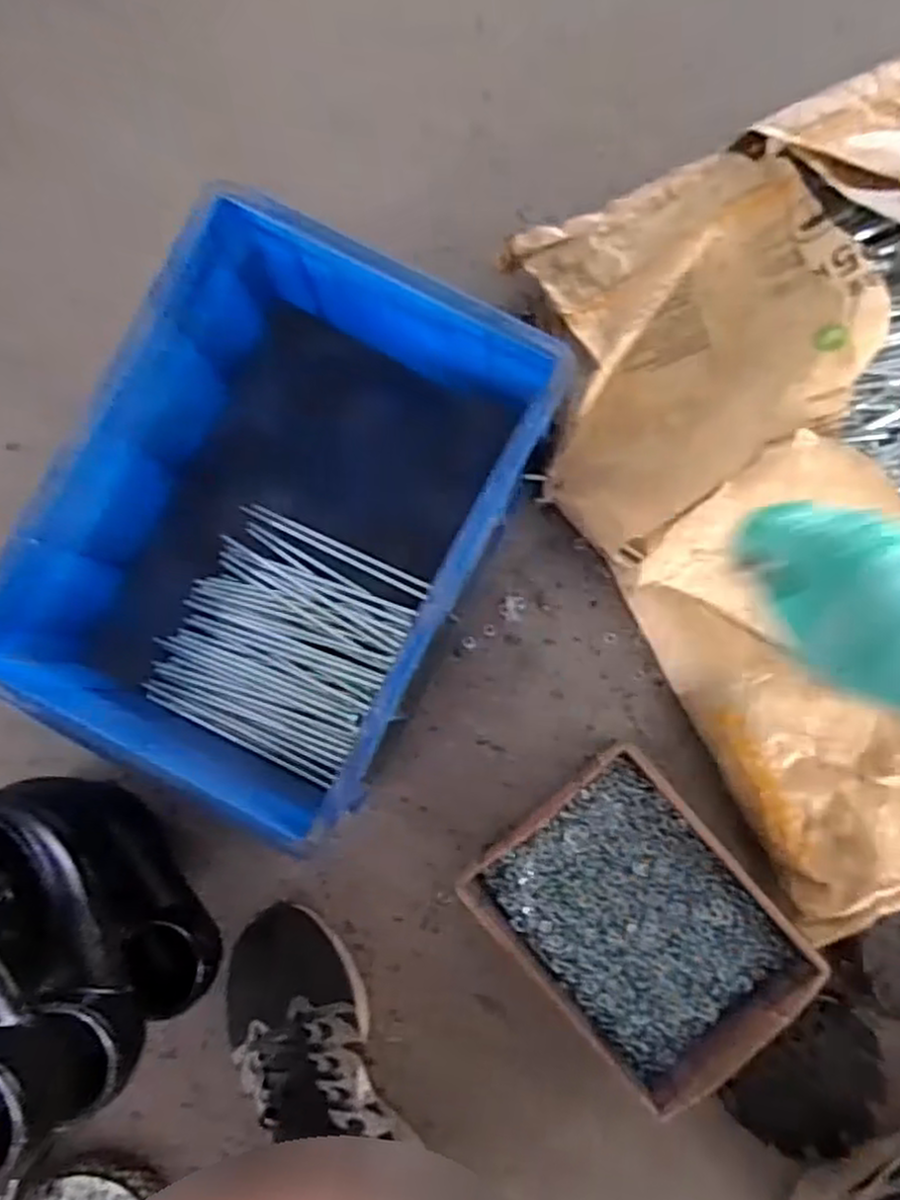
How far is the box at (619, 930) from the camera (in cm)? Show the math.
Edges: (536, 809), (754, 1055)
Physical size ≈ 26.0 cm
Size in the image = √((754 - 536)² + (1055 - 809)²) = 329 px
Focal length ≈ 750 px
Distance from the camera = focal length × physical size / size in the image = 750 × 26.0 / 329 = 59.3 cm
